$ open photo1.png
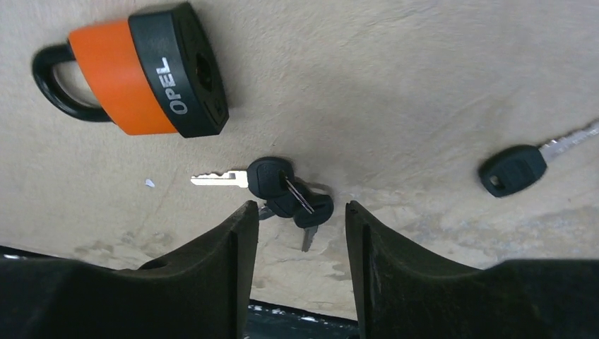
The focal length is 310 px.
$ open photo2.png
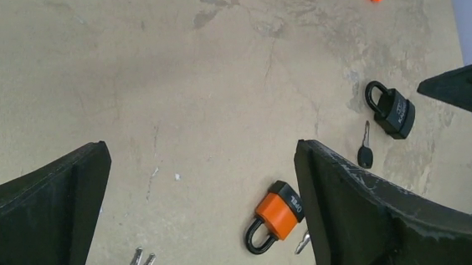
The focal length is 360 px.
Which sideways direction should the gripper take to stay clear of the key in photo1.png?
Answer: left
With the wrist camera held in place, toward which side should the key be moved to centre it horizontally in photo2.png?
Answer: left
